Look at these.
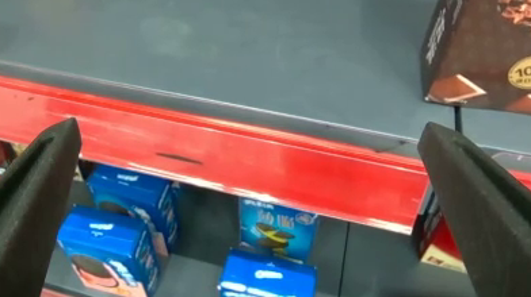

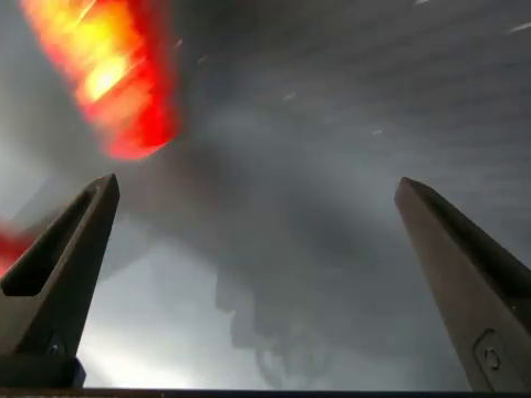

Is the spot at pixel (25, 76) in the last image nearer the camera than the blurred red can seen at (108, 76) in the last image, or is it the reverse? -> the blurred red can seen at (108, 76) in the last image
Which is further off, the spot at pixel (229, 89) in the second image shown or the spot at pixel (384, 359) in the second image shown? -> the spot at pixel (229, 89) in the second image shown
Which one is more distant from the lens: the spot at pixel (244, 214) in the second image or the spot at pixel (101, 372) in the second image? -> the spot at pixel (244, 214) in the second image
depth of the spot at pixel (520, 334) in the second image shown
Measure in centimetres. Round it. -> 7 cm
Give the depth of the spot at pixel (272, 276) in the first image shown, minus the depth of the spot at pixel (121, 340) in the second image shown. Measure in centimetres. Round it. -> 19 cm
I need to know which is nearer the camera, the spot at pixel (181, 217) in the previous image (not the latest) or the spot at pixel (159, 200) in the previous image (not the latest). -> the spot at pixel (159, 200) in the previous image (not the latest)
